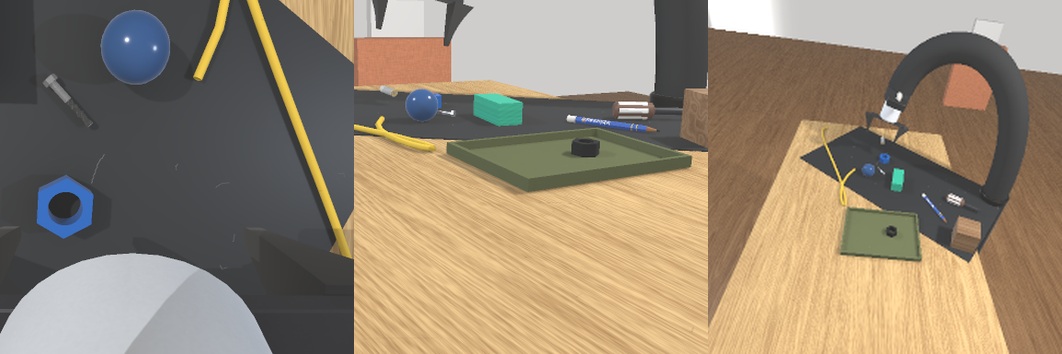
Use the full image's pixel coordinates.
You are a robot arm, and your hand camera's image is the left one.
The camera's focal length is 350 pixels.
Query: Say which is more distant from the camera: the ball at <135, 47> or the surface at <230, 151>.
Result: the surface at <230, 151>
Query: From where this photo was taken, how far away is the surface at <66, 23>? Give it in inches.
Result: 8.0 inches
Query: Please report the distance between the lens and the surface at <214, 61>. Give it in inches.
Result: 9.4 inches
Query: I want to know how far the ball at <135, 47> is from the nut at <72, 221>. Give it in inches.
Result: 4.2 inches
